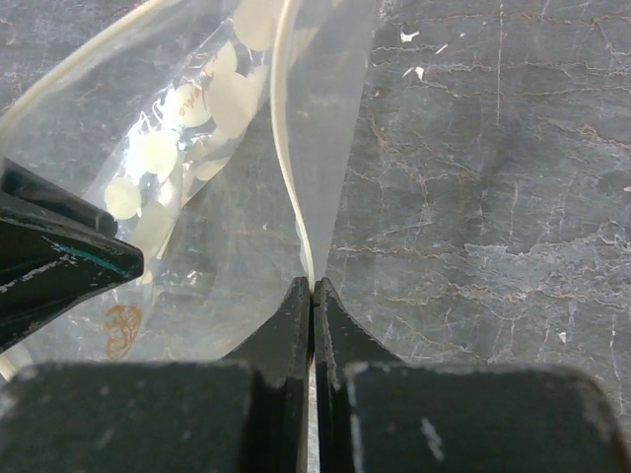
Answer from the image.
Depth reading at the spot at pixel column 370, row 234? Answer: approximately 238 mm
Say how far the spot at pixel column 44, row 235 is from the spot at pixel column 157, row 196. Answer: approximately 158 mm
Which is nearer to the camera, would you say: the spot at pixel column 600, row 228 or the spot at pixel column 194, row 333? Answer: the spot at pixel column 600, row 228
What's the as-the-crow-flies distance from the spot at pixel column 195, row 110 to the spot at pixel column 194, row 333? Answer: approximately 152 mm
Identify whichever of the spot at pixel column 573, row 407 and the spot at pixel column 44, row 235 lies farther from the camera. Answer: the spot at pixel column 44, row 235
